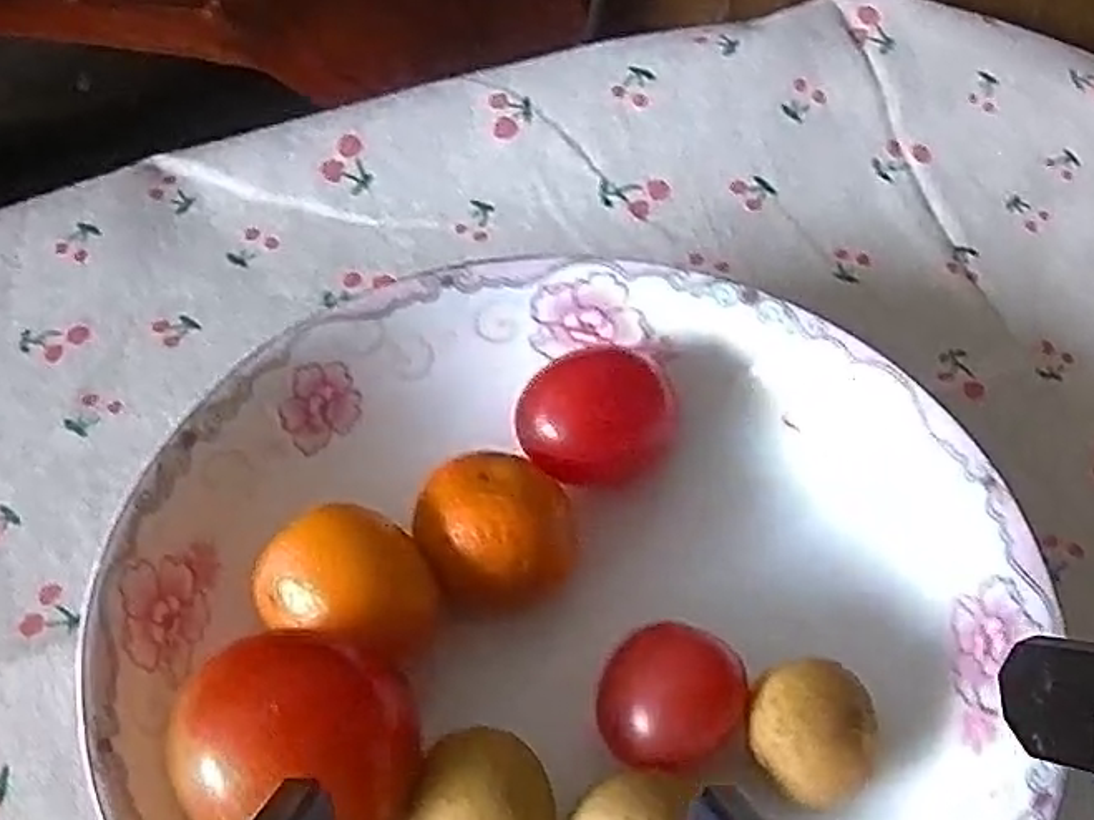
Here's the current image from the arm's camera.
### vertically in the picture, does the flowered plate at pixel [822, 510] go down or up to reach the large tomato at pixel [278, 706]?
down

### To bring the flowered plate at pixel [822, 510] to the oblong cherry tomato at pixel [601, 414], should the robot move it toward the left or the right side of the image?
left

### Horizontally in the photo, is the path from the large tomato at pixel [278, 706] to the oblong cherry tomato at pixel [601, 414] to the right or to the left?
right

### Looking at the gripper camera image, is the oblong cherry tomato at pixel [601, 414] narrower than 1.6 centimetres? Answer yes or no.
no

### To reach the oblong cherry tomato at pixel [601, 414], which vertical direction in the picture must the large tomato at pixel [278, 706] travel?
up

